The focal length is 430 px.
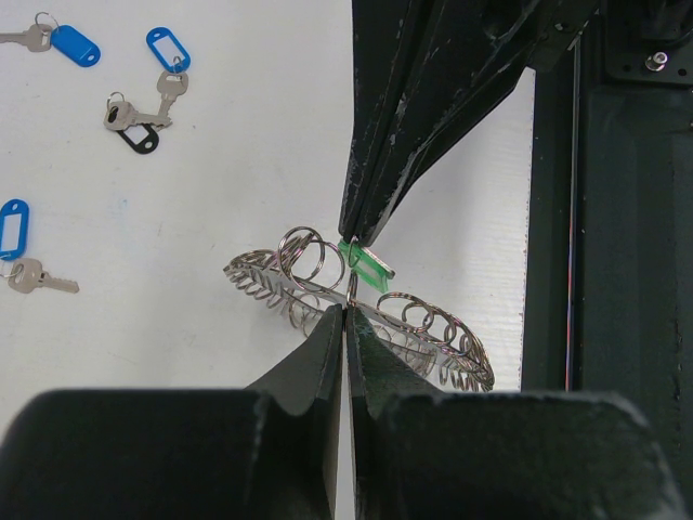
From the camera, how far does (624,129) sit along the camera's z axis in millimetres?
313

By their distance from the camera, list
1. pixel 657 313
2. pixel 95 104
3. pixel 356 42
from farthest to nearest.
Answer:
pixel 95 104 → pixel 657 313 → pixel 356 42

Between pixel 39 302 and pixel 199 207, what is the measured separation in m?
0.134

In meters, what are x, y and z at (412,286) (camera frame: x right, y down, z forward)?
(0.044, 0.014, 0.298)

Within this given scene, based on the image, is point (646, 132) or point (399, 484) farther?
point (646, 132)

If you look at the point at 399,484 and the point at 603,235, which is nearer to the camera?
the point at 399,484

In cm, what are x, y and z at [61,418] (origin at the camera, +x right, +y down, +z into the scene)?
(-2.2, 1.2, 3.3)

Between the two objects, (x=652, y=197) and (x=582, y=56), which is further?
(x=582, y=56)

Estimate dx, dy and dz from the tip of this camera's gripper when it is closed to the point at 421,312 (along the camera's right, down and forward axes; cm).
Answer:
(5.2, 1.5, 14.5)

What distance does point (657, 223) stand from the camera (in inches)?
11.71

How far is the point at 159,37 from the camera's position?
34.4 cm

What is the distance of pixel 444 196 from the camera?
31.2 centimetres

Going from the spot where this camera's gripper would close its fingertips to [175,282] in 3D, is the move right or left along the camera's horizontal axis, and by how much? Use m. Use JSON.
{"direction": "left", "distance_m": 0.123}

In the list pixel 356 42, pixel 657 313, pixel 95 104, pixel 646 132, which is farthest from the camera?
pixel 95 104

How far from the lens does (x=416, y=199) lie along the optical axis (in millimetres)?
312

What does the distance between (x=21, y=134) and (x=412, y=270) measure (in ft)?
1.064

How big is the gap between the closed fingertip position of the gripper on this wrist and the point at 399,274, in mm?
156

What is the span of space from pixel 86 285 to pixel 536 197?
1.103ft

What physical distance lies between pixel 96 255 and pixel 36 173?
86mm

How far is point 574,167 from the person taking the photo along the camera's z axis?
31.8cm

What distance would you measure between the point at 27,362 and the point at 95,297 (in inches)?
2.51

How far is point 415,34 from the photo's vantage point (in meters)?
0.099

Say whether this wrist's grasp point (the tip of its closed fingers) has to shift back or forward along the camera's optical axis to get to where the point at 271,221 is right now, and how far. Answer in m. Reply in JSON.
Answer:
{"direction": "forward", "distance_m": 0.162}

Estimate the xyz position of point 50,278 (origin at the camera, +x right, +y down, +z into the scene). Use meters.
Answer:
(-0.218, 0.009, 0.307)

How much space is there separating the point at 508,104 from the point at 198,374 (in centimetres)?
30.3

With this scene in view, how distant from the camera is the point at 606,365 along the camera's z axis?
280 millimetres

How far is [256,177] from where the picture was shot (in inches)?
12.56
